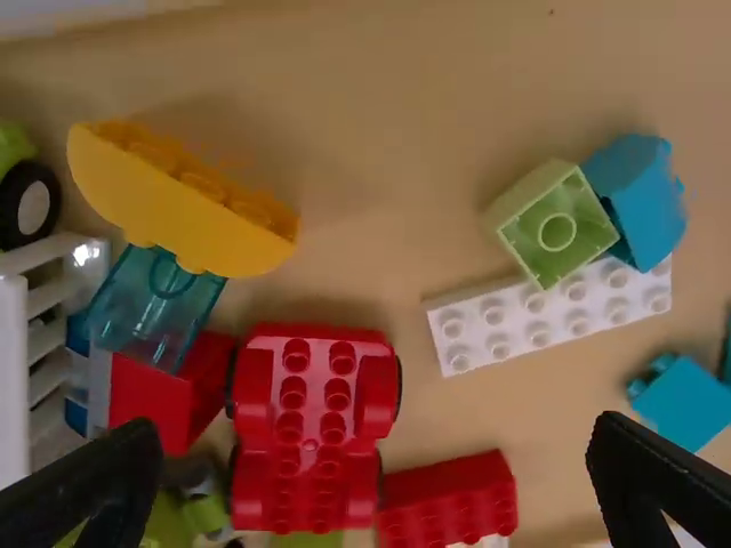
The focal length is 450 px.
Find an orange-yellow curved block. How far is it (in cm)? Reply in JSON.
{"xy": [184, 200], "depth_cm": 12.4}
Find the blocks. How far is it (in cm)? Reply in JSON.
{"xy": [371, 481], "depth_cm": 18.0}
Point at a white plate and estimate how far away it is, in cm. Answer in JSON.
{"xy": [548, 314], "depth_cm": 17.5}
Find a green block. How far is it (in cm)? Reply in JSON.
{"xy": [556, 223], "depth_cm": 15.1}
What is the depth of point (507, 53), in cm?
14.8
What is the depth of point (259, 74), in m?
0.143
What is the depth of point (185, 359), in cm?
15.5
